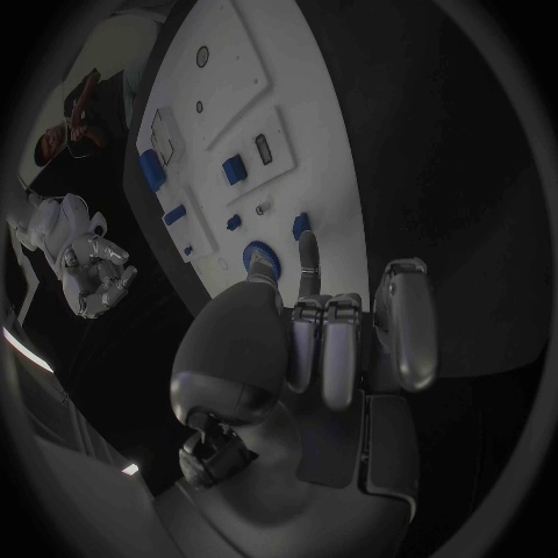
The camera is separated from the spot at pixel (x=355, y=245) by 6 inches.
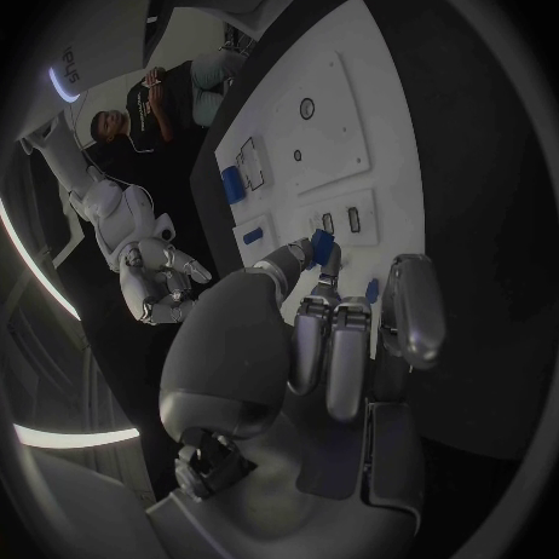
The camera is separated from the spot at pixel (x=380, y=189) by 6 inches.
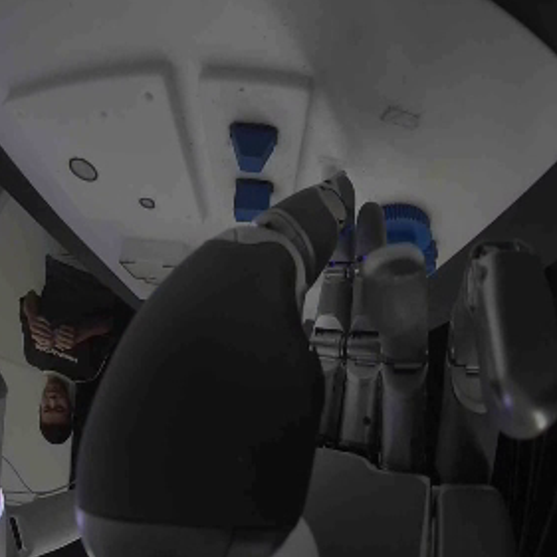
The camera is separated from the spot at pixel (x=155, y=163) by 6 inches.
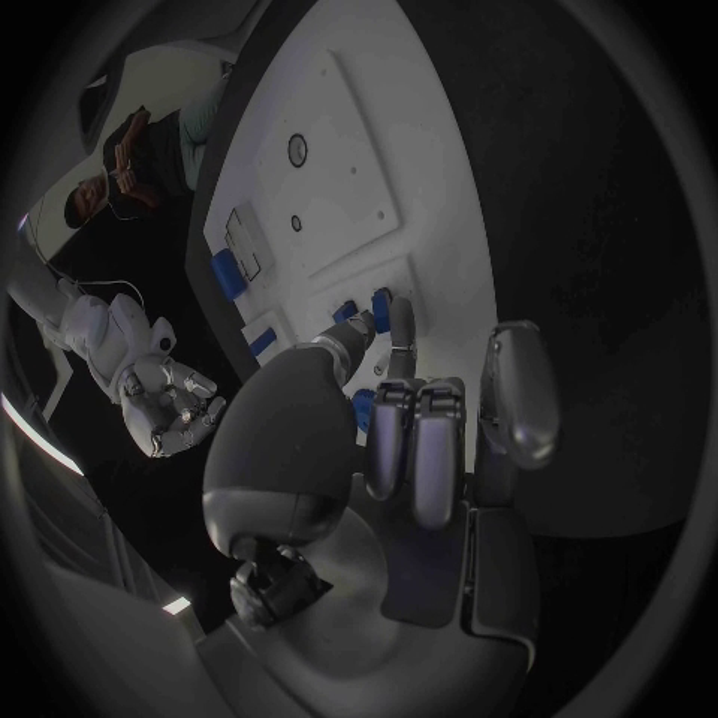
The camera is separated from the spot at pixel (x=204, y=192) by 9 inches.
